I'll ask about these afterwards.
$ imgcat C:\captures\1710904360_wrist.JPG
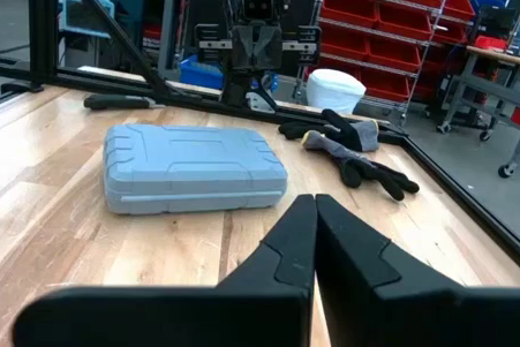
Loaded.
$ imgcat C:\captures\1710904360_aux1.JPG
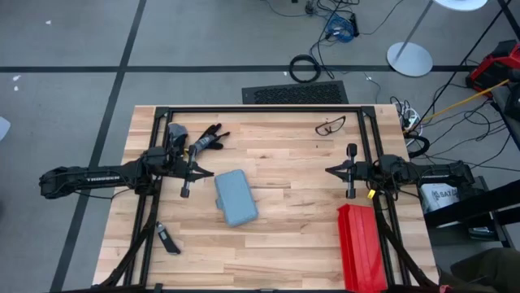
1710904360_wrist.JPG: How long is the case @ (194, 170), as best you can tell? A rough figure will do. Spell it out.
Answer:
seven inches
